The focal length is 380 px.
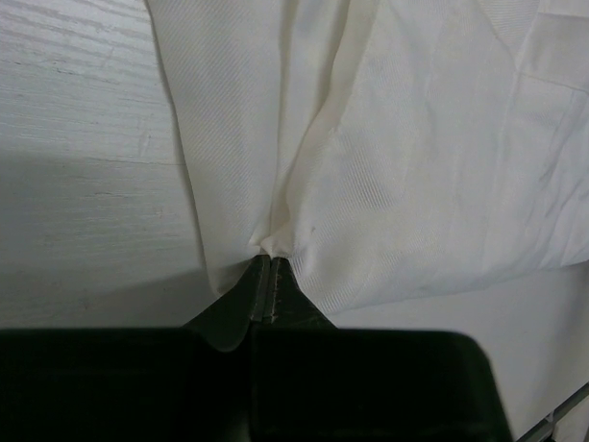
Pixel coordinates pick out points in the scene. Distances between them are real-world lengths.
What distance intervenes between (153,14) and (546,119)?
0.25 m

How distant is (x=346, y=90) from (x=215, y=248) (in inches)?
3.19

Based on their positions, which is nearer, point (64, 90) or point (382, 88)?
point (64, 90)

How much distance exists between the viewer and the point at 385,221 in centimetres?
18.1

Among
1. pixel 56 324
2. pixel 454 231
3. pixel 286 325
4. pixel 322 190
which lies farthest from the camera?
pixel 454 231

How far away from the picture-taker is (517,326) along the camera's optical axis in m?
0.35

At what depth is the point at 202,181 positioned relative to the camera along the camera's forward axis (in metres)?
0.13

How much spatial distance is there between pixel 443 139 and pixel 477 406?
0.613 ft

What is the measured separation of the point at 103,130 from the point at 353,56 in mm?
98

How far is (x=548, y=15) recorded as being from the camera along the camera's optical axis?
22.6 cm

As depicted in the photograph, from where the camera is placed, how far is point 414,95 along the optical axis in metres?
0.18

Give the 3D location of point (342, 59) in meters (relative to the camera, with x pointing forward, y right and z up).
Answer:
(0.149, 0.019, 0.064)

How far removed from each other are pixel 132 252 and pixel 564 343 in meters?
0.53

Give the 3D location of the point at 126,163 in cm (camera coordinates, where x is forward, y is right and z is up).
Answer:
(11.3, -5.1, 1.7)

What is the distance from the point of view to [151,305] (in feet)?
0.42

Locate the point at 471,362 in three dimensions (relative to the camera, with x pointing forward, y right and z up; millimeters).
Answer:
(33, 15, -12)

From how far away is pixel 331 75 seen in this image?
0.486ft

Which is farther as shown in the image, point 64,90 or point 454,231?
point 454,231

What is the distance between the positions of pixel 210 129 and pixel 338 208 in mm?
66

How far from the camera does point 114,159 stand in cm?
11.0

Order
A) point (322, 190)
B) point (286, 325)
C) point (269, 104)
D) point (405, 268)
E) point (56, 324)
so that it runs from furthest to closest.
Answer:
point (405, 268) → point (322, 190) → point (269, 104) → point (56, 324) → point (286, 325)

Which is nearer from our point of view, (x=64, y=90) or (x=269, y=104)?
(x=64, y=90)

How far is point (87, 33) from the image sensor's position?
9.8 cm
